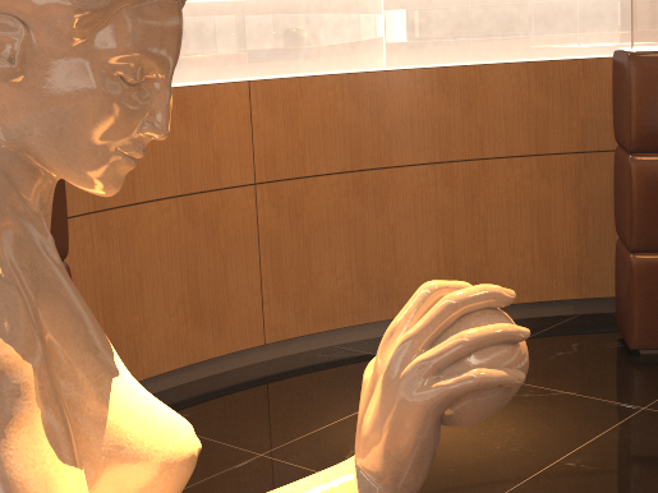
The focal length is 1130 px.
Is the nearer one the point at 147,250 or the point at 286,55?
the point at 147,250

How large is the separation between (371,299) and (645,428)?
1842 mm

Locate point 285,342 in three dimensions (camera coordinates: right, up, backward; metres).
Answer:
(-0.23, -0.50, -5.95)

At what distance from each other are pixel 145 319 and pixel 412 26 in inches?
82.3

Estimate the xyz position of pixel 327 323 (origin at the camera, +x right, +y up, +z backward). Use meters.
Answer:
(-0.01, -0.41, -6.01)

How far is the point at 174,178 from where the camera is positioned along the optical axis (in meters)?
5.34

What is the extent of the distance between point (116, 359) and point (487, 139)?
17.6 feet

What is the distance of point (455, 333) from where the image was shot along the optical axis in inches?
33.0

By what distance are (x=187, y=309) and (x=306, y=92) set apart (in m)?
1.26

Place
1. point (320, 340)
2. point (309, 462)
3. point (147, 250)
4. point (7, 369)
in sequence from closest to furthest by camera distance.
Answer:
point (7, 369) < point (309, 462) < point (147, 250) < point (320, 340)

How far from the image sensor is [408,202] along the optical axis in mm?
6101

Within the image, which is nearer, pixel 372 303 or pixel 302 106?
pixel 302 106

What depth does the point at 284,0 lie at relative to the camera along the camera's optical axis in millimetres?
5613

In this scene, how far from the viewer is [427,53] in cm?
600

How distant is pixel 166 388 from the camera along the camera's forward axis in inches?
217

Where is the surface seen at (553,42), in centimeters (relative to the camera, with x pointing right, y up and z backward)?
(122, 111, -613)

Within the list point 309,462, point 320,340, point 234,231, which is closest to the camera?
point 309,462

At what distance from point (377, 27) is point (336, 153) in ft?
2.28

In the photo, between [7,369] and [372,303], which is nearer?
[7,369]

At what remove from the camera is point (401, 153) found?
6.04m

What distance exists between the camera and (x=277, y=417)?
5.04m

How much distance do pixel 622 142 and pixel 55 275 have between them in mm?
4933

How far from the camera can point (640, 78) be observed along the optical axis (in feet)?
17.6
